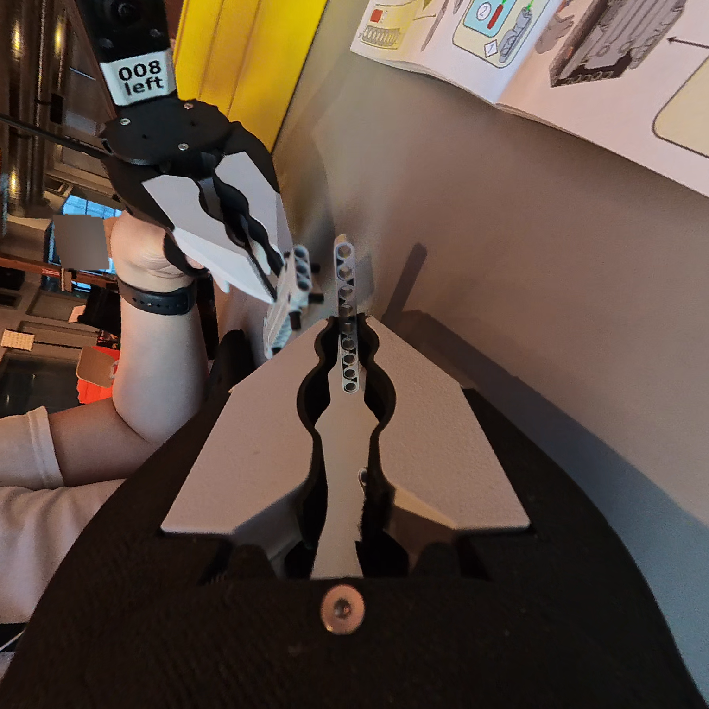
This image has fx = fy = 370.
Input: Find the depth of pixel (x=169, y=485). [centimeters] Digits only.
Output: 7.1
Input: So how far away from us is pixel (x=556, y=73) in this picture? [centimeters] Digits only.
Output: 10.5
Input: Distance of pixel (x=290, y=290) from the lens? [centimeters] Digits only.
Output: 16.9
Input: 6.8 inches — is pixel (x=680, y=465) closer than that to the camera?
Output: yes
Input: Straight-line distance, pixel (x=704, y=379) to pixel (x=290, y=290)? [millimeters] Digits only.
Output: 141
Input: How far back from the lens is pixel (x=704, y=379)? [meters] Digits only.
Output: 0.077
